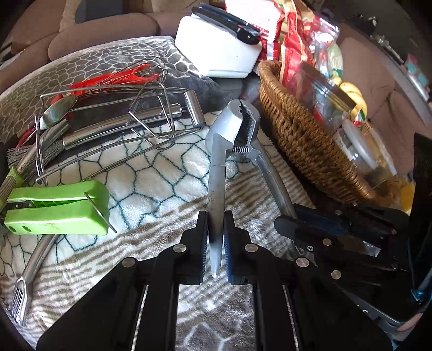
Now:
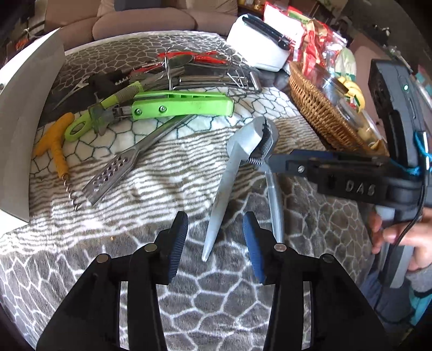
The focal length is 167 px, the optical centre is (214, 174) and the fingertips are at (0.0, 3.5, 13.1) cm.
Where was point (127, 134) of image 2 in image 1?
[18, 250]
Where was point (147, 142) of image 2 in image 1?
[32, 268]
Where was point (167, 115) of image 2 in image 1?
[36, 233]
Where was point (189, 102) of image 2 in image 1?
[42, 223]
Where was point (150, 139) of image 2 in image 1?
[34, 263]
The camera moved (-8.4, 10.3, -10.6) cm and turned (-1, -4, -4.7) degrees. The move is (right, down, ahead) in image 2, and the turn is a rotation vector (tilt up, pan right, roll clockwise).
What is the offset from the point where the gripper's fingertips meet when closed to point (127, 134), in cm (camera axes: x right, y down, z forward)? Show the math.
Same point in image 1: (18, 250)
Lens distortion: too large to triangulate
Depth by eye ~ 17.3 cm
Right of the camera ~ -10.3 cm
Down from the camera ~ -4.6 cm
Offset = (right, down, depth) - fingertips = (-10.3, -4.6, 17.3) - (0.0, 3.5, 13.1) = (-10.3, -8.1, 4.2) cm
Between the fingers? no
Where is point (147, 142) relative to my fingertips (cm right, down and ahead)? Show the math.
Same point in image 1: (32, 268)
Lens distortion: too large to triangulate
Depth by eye ~ 16.7 cm
Right of the camera ~ -7.3 cm
Down from the camera ~ -3.4 cm
Offset = (right, down, depth) - fingertips = (-7.3, -3.4, 16.7) - (0.0, 3.5, 13.1) = (-7.3, -6.9, 3.6) cm
Between the fingers? no
